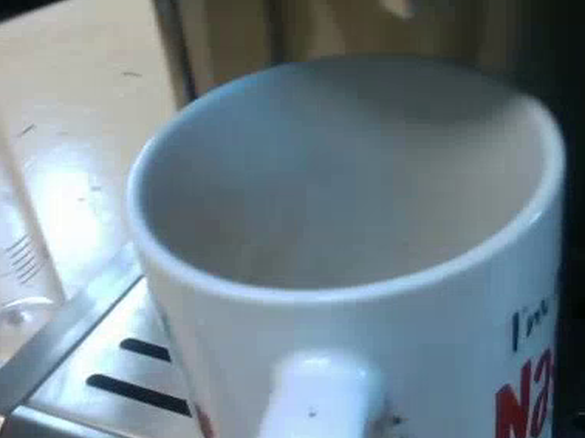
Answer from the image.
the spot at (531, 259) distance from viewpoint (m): 0.159
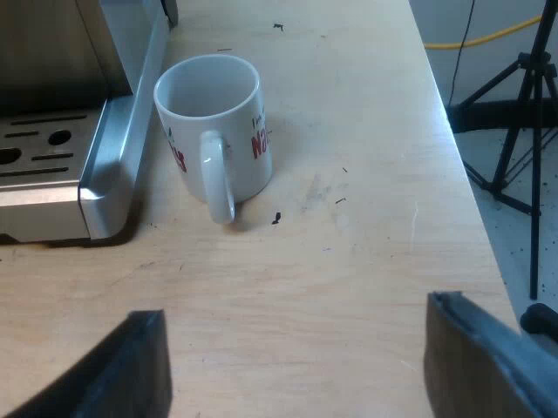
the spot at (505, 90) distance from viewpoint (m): 1.433
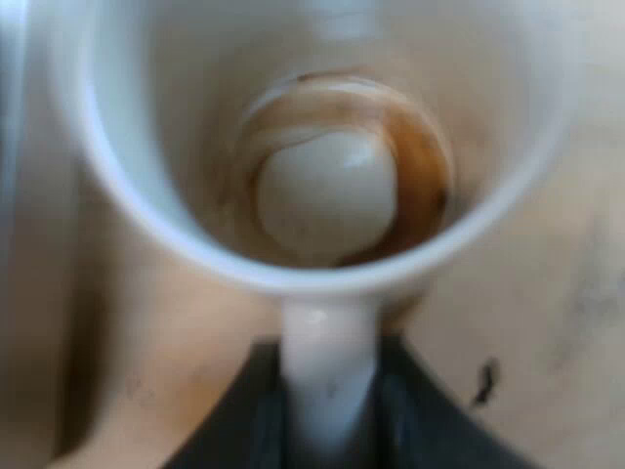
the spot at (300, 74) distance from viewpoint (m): 0.165
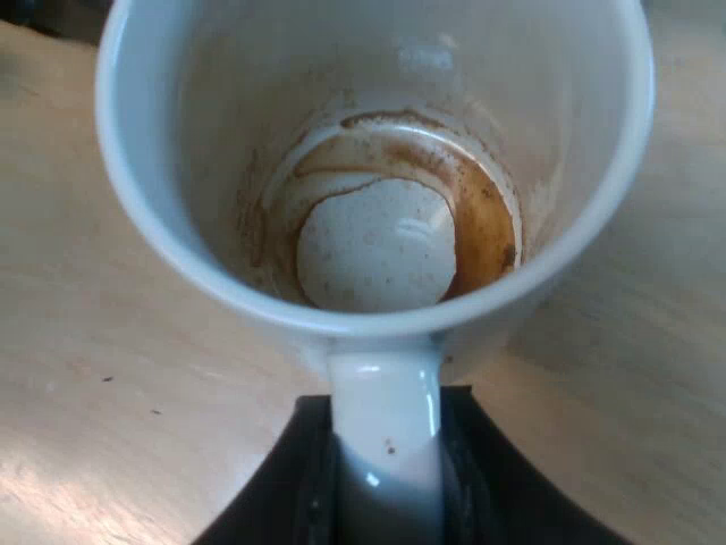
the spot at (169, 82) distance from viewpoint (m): 0.116
